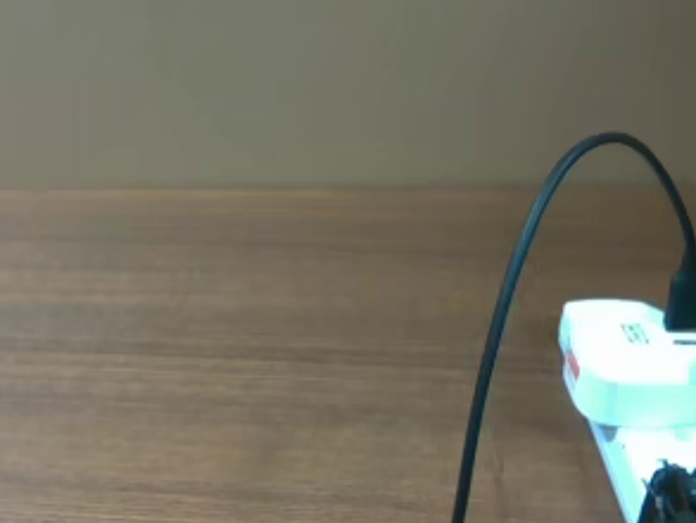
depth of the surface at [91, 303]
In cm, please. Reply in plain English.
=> From the lens, the surface at [91, 303] is about 47.4 cm away.
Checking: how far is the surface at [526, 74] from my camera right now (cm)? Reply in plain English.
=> From the viewpoint of this photo, the surface at [526, 74] is 59.3 cm away.
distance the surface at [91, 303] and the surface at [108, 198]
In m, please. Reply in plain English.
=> The surface at [108, 198] lies at a distance from the surface at [91, 303] of about 0.162 m.
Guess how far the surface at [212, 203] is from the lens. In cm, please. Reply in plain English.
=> The range from the camera to the surface at [212, 203] is 60.3 cm.
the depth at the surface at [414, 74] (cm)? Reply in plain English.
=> The camera sees the surface at [414, 74] at a depth of 59.1 cm.
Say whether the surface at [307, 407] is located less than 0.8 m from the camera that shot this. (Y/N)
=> Y
